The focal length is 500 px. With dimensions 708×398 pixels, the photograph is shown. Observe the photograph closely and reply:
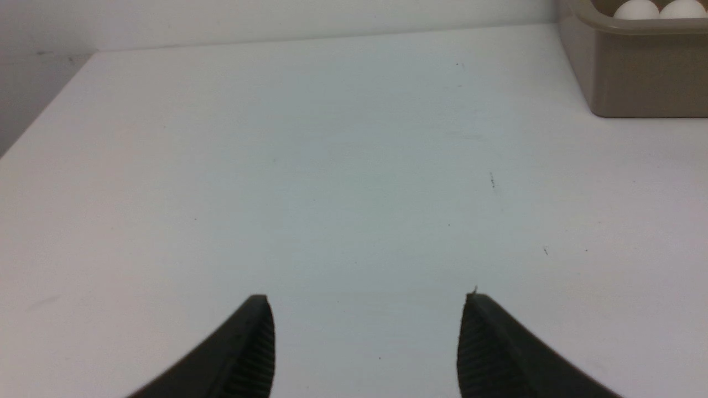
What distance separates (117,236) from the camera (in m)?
0.340

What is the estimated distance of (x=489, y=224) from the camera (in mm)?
328

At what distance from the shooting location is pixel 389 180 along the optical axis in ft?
1.204

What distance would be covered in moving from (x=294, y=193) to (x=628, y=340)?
0.744 feet

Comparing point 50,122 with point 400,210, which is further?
point 50,122

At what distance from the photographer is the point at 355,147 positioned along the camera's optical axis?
40.0 centimetres

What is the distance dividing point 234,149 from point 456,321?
23.3 centimetres

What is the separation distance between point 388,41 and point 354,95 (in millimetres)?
116

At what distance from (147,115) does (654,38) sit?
1.341 ft

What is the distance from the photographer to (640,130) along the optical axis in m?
0.392

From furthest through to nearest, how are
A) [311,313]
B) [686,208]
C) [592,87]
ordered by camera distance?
[592,87]
[686,208]
[311,313]

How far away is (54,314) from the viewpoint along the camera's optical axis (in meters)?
0.294

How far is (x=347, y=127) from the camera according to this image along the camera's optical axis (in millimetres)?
423

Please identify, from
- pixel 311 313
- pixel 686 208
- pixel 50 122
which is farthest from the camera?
pixel 50 122

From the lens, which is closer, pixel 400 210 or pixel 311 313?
pixel 311 313

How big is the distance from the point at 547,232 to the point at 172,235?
0.246 metres

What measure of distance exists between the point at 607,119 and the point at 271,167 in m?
0.273

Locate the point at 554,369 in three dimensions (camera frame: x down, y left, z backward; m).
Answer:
(0.027, -0.033, -0.083)

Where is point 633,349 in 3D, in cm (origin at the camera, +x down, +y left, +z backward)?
(7.3, -14.1, -25.5)

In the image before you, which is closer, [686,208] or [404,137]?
[686,208]

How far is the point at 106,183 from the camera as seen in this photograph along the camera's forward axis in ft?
1.258

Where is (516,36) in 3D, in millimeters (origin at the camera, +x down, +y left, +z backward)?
(-180, -171, -532)

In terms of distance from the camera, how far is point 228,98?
472 mm
